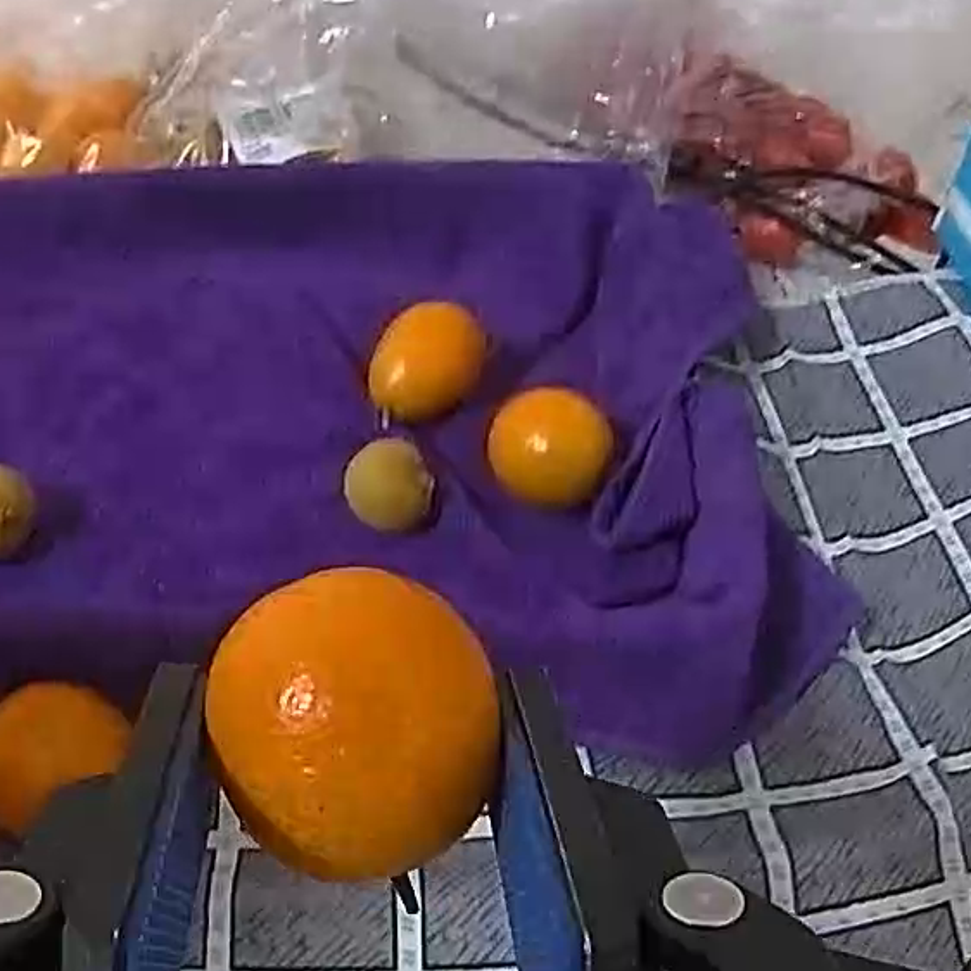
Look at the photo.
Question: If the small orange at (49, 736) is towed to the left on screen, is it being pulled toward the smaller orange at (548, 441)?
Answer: no

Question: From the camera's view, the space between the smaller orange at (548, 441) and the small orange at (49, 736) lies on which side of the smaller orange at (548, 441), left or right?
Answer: left

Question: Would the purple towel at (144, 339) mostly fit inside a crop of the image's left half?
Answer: yes

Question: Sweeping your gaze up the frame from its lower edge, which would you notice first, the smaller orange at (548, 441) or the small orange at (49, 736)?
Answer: the small orange

